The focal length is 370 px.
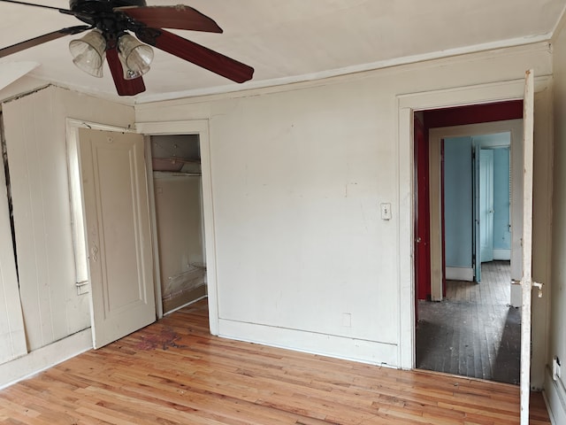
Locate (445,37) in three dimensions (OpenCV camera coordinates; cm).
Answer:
(103, -111, 234)

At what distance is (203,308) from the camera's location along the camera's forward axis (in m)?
4.46

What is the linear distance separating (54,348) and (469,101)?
381 centimetres

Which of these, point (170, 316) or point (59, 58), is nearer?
point (59, 58)

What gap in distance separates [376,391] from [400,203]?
1.37 meters

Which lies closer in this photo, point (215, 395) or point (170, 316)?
point (215, 395)

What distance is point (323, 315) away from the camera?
3166mm

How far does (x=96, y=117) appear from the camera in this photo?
11.4ft

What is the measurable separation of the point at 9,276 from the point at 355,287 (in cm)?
270

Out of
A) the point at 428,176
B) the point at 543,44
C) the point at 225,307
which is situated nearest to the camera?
the point at 543,44

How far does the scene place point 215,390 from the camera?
105 inches

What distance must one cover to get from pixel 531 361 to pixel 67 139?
4030 millimetres

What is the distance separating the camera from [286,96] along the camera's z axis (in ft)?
10.3

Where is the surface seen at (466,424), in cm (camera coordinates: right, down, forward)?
(110, 127, 220)

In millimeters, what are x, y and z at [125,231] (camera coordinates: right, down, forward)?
(-1562, 188, 3639)

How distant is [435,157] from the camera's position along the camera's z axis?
14.6ft

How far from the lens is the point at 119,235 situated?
3.58 meters

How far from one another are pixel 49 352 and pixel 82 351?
290mm

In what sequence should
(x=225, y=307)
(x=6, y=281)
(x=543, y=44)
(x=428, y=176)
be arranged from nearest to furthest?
(x=543, y=44) < (x=6, y=281) < (x=225, y=307) < (x=428, y=176)

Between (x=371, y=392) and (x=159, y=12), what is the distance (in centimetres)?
257

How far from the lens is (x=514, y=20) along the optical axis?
212cm

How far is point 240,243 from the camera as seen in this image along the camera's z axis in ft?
11.3

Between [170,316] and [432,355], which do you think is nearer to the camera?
[432,355]
